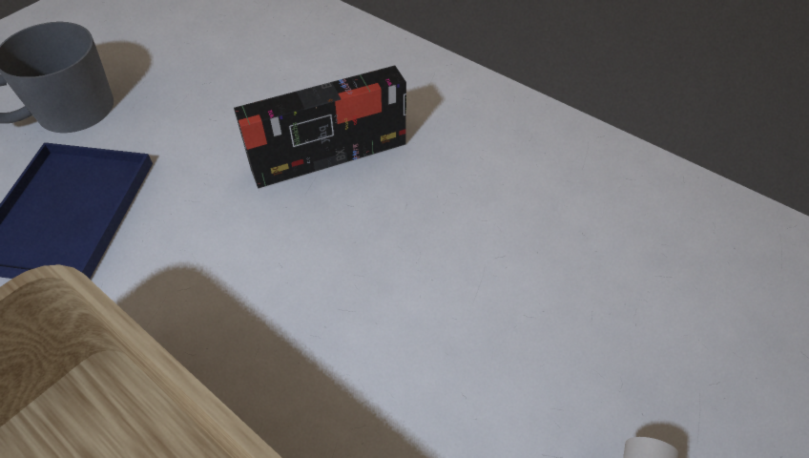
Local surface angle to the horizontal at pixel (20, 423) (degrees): 0
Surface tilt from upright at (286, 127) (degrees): 0
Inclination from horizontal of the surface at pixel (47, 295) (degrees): 90
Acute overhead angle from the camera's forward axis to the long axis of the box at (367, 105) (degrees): 67
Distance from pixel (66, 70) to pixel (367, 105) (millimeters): 264
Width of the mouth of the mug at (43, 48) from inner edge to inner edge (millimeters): 79
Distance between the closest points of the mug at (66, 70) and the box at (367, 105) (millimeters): 161
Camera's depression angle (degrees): 52
